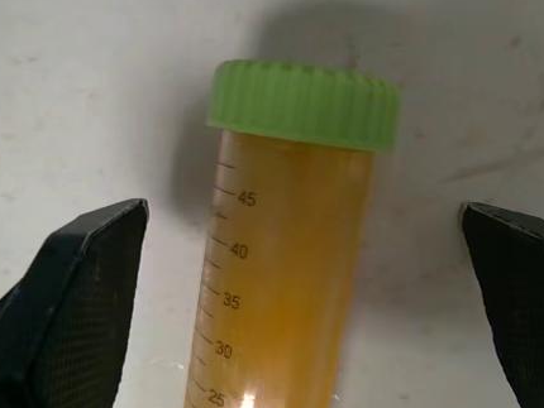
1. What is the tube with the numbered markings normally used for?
Holding and measuring lab samples
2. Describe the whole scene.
A clear tube with a ribbed green cap and yellowish-orange contents lies on a pale, slightly marked surface. Dark numbered markings run along its side. Two black gripper fingers show at the left and right edges of the photo.
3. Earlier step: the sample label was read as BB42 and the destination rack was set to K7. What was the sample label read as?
The sample label was read as BB42.
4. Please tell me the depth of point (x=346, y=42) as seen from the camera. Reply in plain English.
The camera depth at point (x=346, y=42) is 10.2 centimeters.
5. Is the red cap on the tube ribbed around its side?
The cap is ribbed, but it is green, not red.
